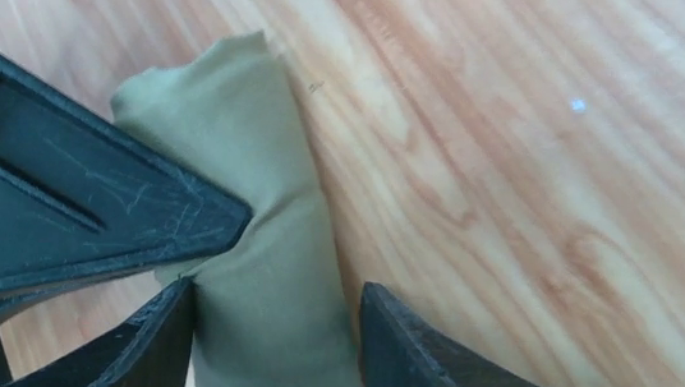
Say the depth of the surface at x=225, y=77.
a: 11cm b: 21cm c: 30cm d: 15cm

d: 15cm

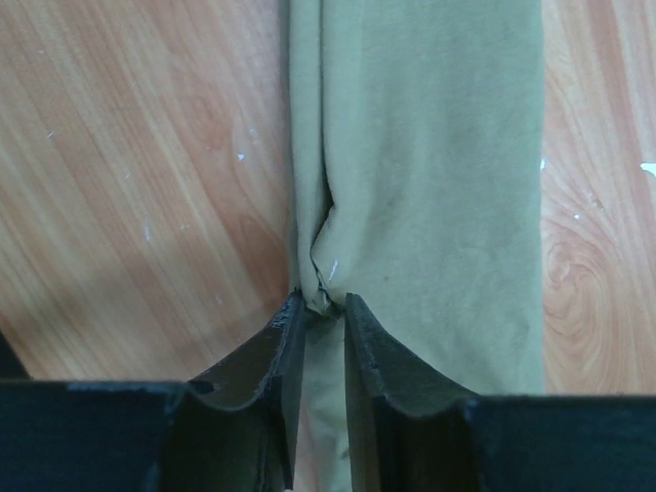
Say the depth of the surface at x=214, y=220.
a: 15cm b: 33cm c: 71cm

a: 15cm

